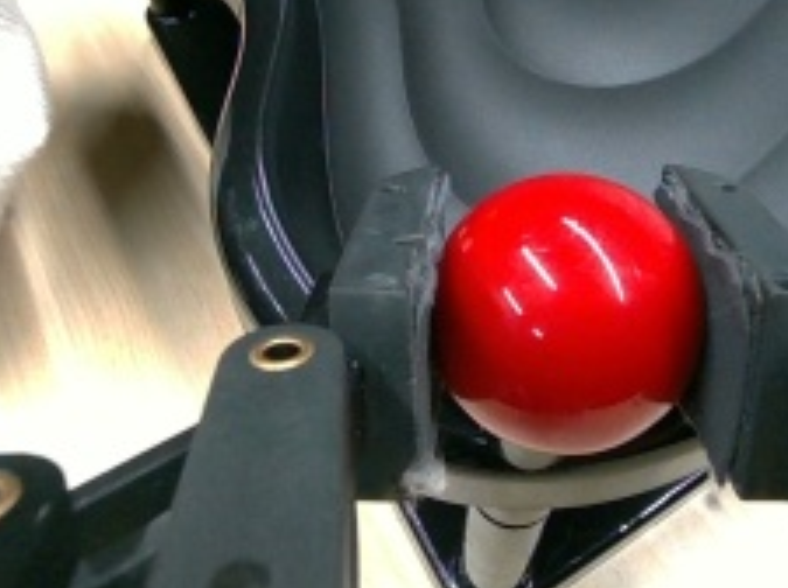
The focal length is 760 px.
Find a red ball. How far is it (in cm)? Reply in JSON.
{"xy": [569, 306], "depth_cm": 6.9}
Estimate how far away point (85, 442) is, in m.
0.212
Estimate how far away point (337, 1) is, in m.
0.170
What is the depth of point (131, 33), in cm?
32.3
